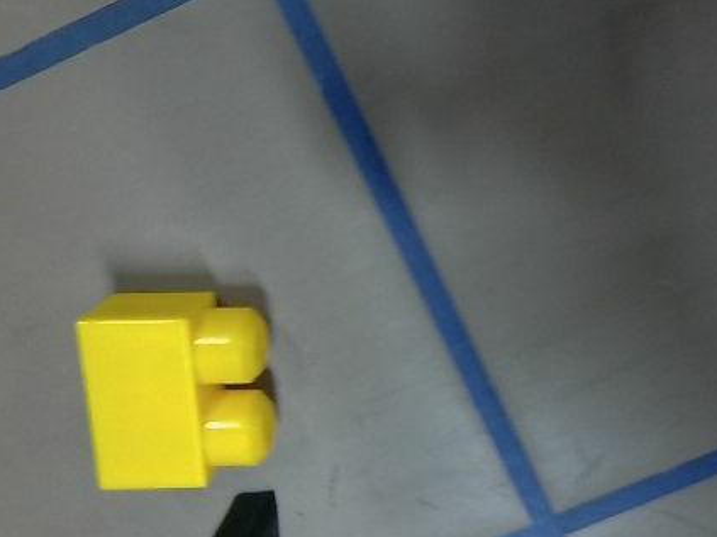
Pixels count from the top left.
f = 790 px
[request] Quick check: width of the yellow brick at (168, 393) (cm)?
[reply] 6.0 centimetres
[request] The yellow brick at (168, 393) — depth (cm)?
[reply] 26.1 centimetres
